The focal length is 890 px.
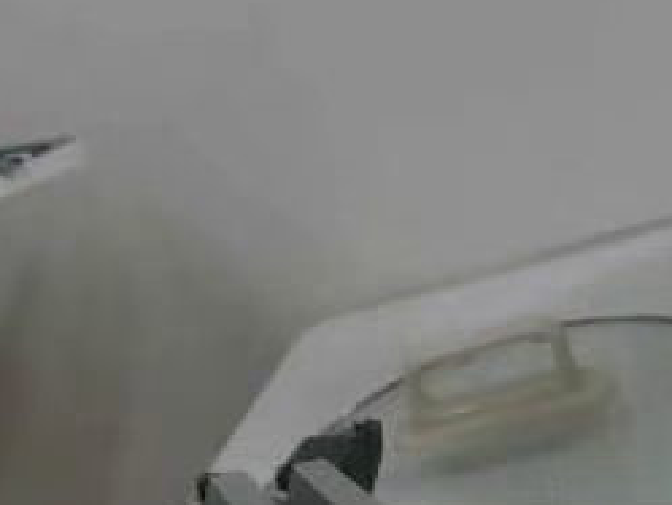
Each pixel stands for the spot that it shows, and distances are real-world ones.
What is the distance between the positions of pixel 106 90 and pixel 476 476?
0.502 metres

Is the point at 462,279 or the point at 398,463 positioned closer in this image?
the point at 398,463

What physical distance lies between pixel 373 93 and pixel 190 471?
1.347 feet

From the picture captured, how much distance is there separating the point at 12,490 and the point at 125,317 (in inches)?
9.15

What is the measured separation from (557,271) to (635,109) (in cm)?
14.6

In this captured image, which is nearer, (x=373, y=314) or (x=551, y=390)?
(x=551, y=390)

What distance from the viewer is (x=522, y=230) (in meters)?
0.741

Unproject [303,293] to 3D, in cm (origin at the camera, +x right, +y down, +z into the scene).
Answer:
(-2.5, 3.6, 81.0)

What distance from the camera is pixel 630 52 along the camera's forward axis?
67.3cm

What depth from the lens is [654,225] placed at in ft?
2.318

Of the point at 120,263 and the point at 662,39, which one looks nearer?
the point at 662,39

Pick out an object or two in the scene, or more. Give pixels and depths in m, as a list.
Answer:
- cream handle (503,387): 0.449 m

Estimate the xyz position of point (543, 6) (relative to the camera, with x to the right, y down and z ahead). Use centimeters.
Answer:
(16.4, -19.4, 68.0)

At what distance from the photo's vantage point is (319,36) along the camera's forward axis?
73.6cm

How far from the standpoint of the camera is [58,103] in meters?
0.815

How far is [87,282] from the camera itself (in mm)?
862

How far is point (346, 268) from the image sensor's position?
79.3cm

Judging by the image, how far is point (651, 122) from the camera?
0.684 meters
